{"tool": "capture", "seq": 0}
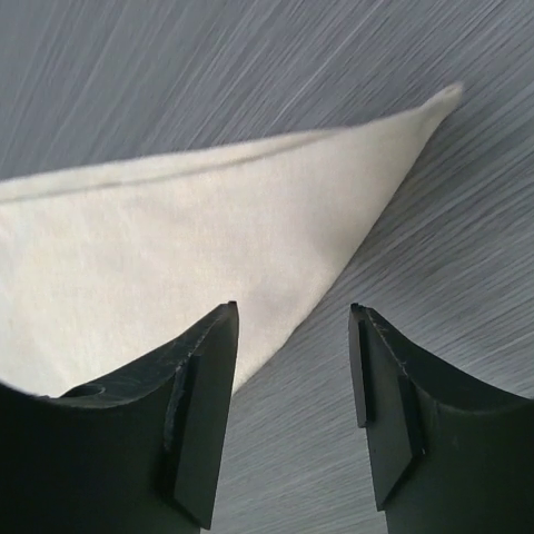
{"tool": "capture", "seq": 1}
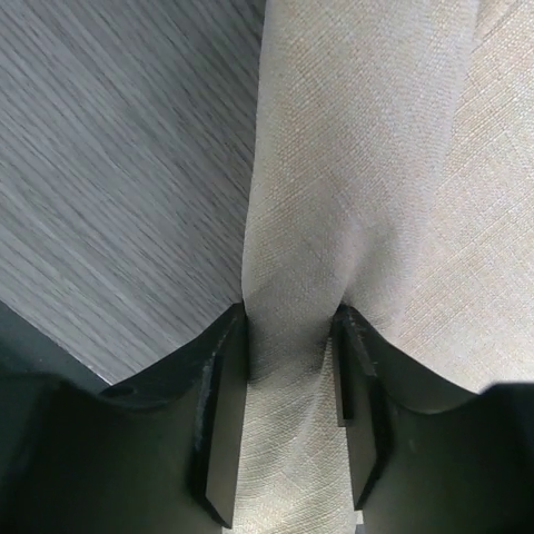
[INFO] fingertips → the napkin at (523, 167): 3.7 in
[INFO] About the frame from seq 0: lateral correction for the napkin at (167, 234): left
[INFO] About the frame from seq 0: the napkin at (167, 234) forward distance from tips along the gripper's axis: 4.6 in
